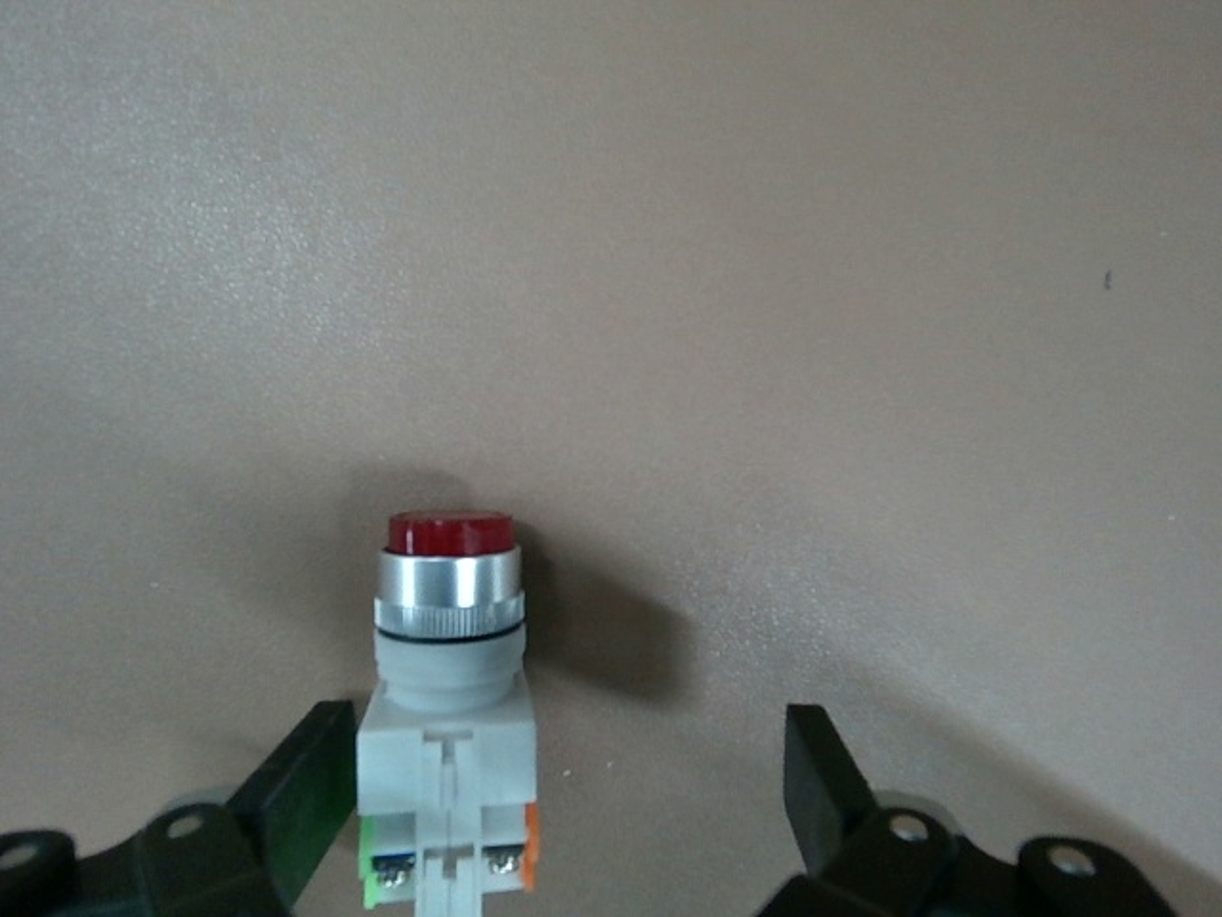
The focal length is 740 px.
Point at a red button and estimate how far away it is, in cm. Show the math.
Pixel: (449, 719)
Edge pixels: (364, 717), (534, 711)
Size in the image = √((534 − 364)² + (717 − 711)²) = 170 px
Real size ≈ 3.0 cm
Distance = focal length × real size ÷ size in the image = 740 × 3.0 ÷ 170 = 13.1 cm
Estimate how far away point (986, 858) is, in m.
0.106
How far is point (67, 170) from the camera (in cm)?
13.8
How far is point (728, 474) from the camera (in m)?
0.171
